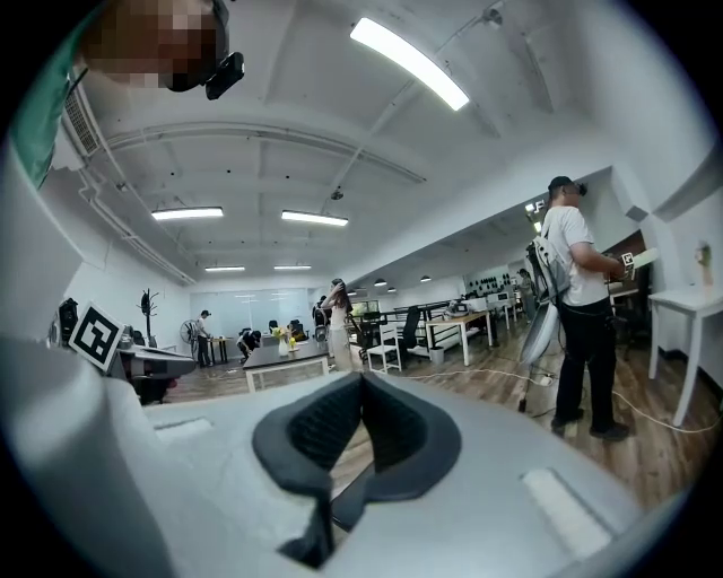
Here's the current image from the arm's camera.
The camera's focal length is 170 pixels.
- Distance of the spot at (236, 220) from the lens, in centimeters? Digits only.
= 356.9
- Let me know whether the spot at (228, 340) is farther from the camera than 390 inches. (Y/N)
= N.
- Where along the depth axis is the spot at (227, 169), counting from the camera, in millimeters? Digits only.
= 2109
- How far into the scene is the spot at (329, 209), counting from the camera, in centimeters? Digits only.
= 392.8
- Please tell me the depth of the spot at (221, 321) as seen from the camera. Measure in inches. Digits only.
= 184.3
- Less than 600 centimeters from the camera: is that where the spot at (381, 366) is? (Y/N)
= Y.
